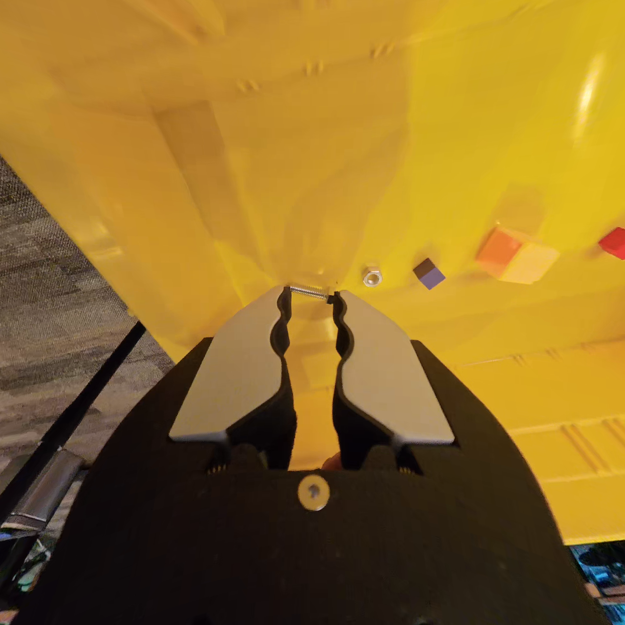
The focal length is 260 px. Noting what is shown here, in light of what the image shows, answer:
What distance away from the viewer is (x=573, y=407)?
6.44 inches

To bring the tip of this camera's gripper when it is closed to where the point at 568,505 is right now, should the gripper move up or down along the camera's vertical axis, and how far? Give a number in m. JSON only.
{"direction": "down", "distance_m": 0.109}

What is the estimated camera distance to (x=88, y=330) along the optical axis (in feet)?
3.505

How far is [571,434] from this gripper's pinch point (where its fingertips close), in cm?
17.4

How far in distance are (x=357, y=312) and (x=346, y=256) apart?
4.1cm

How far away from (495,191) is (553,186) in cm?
2.6

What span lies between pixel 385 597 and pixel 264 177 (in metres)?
0.127

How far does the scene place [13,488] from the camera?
392 mm

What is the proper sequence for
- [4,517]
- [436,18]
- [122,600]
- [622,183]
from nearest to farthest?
1. [122,600]
2. [436,18]
3. [622,183]
4. [4,517]

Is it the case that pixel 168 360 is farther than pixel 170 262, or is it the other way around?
pixel 168 360

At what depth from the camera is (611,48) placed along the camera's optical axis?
92 millimetres

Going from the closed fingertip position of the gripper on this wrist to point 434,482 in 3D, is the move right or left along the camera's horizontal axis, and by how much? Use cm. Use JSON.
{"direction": "right", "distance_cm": 2.5}

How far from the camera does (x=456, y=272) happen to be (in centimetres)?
14.5

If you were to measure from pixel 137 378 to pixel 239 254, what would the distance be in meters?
1.446

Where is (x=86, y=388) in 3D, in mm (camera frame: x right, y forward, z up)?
(-439, 510, -148)

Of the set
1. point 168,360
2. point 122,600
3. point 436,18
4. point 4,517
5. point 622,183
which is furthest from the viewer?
point 168,360

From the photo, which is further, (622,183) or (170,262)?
(622,183)

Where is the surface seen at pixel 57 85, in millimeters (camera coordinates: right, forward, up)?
(-55, 57, 49)

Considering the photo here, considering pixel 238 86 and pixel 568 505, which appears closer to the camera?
pixel 238 86

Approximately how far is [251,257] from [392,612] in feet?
0.419

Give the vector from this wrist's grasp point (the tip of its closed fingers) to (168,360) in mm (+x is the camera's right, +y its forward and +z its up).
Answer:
(-662, 1060, -232)

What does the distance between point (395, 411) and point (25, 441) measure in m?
2.472

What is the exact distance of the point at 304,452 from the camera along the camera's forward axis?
17.6 cm

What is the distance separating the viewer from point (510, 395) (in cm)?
17.6

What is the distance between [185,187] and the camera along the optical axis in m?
0.112

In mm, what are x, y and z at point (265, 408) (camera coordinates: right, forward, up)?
(-12, 68, -25)

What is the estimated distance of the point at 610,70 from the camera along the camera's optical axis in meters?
0.095
